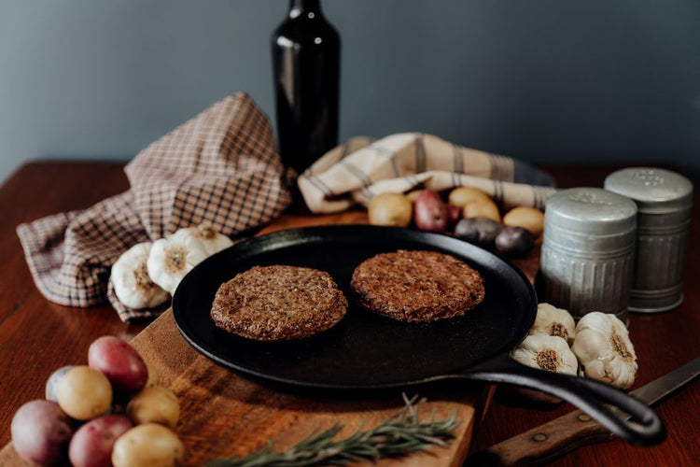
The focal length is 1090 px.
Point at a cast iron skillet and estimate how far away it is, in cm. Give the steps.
Pixel: (385, 337)
Endpoints: (184, 281), (662, 423)
Size in the image = sqrt((662 - 184)^2 + (423 - 281)^2) = 499 px
Real size: about 35.4 cm
Depth = focal length * real size / size in the image = 1090 * 35.4 / 499 = 77.3 cm
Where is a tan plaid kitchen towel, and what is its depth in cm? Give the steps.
Pixel: (162, 203)
Endpoints: (34, 279), (273, 135)
Size in the image = sqrt((273 - 34)^2 + (279 - 135)^2) = 279 px
Real size: about 25.6 cm
Depth = focal length * real size / size in the image = 1090 * 25.6 / 279 = 100.0 cm
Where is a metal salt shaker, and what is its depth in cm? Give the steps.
Pixel: (657, 234)
Endpoints: (653, 169), (661, 309)
Size in the image = sqrt((661 - 653)^2 + (309 - 169)^2) = 140 px
Real size: about 11.3 cm
Depth = focal length * real size / size in the image = 1090 * 11.3 / 140 = 88.0 cm
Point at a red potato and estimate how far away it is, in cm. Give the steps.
Pixel: (119, 363)
Endpoints: (93, 342), (144, 385)
Size in the image = sqrt((144 - 93)^2 + (385 - 342)^2) = 67 px
Real size: about 4.1 cm
Depth = focal length * real size / size in the image = 1090 * 4.1 / 67 = 66.7 cm
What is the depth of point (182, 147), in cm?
106.0
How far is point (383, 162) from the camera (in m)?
1.053
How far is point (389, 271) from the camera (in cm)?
85.1
